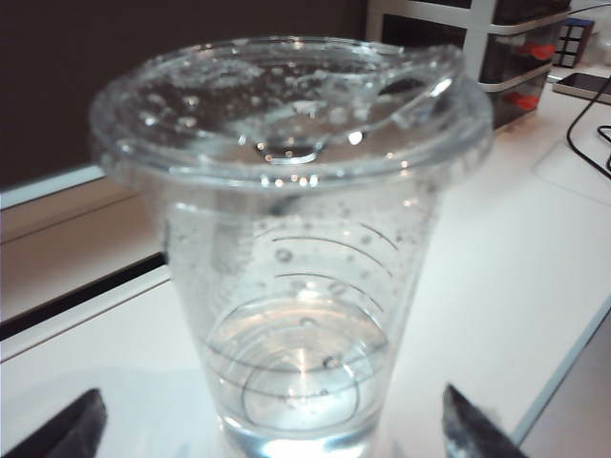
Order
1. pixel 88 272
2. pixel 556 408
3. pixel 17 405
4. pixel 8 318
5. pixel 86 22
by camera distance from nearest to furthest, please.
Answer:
pixel 556 408 → pixel 17 405 → pixel 8 318 → pixel 88 272 → pixel 86 22

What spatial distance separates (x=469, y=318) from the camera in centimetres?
24.2

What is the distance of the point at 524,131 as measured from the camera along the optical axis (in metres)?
0.461

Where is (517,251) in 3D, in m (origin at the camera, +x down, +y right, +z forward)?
(0.014, 0.137, 0.292)

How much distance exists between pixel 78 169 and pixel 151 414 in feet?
0.794

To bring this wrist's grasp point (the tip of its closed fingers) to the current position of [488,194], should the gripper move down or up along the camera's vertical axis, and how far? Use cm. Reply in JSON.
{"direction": "up", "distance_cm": 6.7}

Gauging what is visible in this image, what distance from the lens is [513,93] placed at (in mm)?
433

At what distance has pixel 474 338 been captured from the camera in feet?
0.757

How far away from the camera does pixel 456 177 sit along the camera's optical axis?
14.67 inches

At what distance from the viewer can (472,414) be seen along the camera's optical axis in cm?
8.5

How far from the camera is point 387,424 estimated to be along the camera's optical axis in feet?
0.625

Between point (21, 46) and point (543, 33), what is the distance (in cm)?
44.1

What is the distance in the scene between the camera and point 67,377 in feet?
0.689

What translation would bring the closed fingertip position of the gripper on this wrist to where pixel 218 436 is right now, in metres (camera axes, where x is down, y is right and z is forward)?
(0.050, -0.031, 0.091)

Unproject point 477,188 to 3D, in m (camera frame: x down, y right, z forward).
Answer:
(-0.035, 0.137, 0.362)

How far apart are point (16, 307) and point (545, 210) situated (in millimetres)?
362

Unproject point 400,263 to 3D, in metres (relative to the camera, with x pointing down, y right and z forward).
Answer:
(0.022, 0.056, 0.281)

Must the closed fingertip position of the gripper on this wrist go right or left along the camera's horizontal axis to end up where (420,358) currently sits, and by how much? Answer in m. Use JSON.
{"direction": "right", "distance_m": 0.063}

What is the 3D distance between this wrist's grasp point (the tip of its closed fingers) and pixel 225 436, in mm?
108

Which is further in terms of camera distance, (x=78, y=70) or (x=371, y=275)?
(x=78, y=70)

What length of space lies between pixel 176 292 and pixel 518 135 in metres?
0.377

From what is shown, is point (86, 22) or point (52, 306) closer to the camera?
point (52, 306)

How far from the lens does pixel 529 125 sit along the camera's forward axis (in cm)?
47.4

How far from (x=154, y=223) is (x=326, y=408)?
187 millimetres

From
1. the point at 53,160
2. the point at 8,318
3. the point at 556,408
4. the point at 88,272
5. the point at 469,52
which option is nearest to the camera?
the point at 556,408

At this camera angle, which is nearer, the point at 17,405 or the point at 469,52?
the point at 17,405
